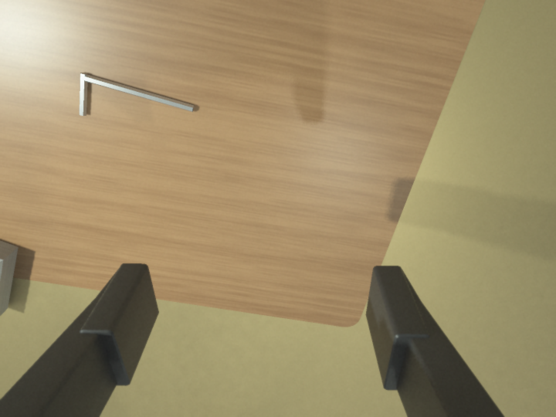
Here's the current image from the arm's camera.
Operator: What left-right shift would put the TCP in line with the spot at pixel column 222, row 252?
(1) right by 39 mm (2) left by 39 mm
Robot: (2) left by 39 mm
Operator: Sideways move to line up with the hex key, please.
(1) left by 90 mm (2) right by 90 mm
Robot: (1) left by 90 mm
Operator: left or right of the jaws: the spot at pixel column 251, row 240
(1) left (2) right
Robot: (1) left
